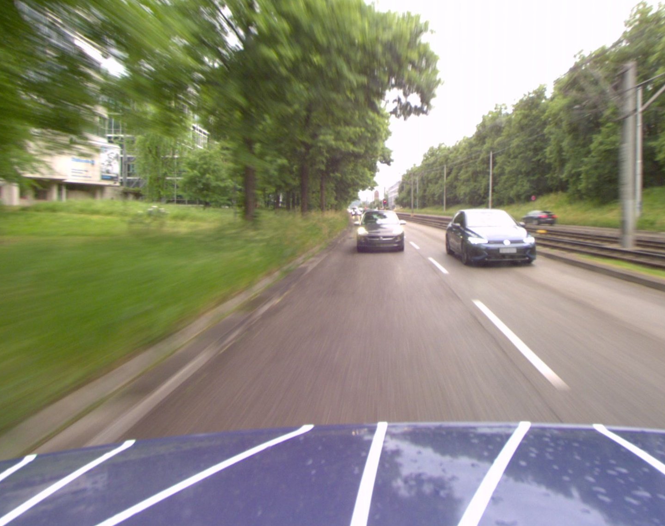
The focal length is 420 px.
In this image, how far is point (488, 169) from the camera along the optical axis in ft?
222

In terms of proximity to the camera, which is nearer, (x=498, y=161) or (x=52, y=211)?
(x=52, y=211)

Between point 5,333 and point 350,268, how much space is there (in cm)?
865

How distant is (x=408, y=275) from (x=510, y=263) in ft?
10.9

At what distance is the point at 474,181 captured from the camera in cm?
7571

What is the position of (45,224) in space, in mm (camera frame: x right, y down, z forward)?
(-16385, -2412, 26687)

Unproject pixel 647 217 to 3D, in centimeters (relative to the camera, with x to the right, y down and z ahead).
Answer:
(2378, -331, 2883)

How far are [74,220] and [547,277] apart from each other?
2861 cm

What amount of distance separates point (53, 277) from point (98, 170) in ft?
157

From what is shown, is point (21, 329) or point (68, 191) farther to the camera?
point (68, 191)

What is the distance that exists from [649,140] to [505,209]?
989 inches

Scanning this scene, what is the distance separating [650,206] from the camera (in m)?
30.3

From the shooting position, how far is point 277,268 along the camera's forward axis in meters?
9.31

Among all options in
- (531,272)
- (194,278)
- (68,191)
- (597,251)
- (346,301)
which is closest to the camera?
(194,278)

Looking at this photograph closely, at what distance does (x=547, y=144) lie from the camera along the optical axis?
53.0 m

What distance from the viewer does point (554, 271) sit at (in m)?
9.77

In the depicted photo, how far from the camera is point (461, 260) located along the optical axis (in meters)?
11.6

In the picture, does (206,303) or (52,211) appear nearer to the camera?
(206,303)

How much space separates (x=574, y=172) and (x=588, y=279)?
3949cm

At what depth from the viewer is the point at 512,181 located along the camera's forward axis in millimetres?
56177

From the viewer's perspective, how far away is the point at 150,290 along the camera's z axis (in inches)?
218

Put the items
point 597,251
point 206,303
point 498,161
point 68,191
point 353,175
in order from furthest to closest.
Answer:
point 498,161
point 68,191
point 353,175
point 597,251
point 206,303

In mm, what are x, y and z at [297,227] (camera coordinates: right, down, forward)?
(-900, -1042, 12270)
